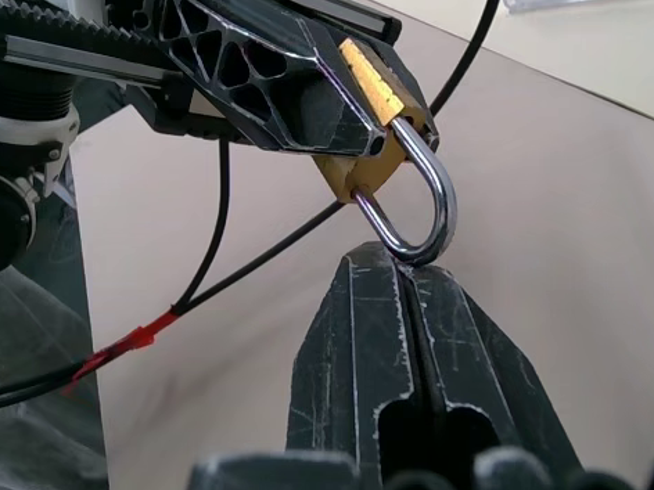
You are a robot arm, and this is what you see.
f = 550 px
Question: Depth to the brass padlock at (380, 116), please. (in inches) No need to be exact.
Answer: Roughly 4 in.

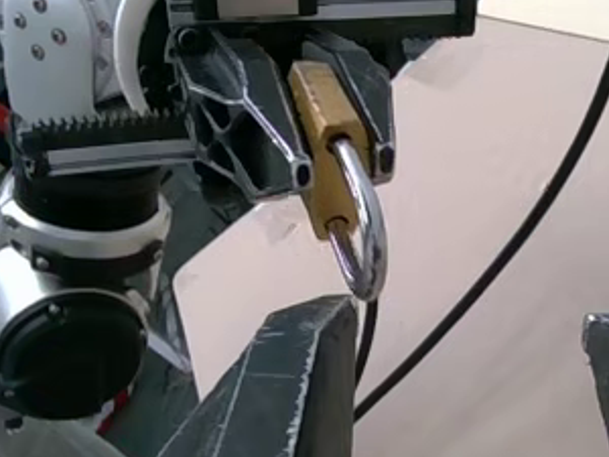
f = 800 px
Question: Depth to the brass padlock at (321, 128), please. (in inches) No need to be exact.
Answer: Roughly 5 in.

